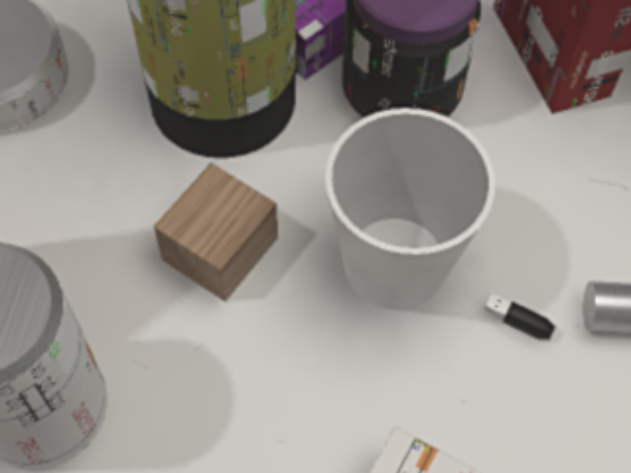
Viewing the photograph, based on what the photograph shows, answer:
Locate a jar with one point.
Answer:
(411,26)

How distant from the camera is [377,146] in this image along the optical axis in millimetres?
533

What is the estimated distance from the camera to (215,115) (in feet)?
1.87

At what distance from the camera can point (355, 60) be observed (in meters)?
0.58

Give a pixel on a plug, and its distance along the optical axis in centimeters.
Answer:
(521,318), 54.9 centimeters

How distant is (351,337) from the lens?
1.825ft

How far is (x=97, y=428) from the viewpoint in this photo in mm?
523

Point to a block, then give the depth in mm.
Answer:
(217, 231), 541 mm
